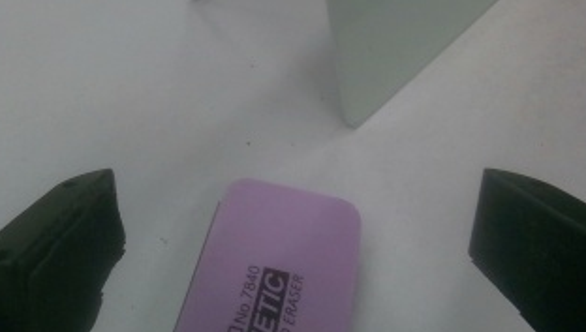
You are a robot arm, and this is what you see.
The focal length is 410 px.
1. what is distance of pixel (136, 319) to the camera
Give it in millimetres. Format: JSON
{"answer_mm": 144}
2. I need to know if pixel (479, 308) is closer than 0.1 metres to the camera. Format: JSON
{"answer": false}
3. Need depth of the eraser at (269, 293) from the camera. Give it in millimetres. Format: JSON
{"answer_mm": 127}
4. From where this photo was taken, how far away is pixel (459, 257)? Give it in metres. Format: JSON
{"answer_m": 0.170}
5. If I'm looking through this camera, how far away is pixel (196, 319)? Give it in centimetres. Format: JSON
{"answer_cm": 12.1}
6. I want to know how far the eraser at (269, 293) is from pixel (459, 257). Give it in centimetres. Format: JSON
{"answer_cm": 8.5}
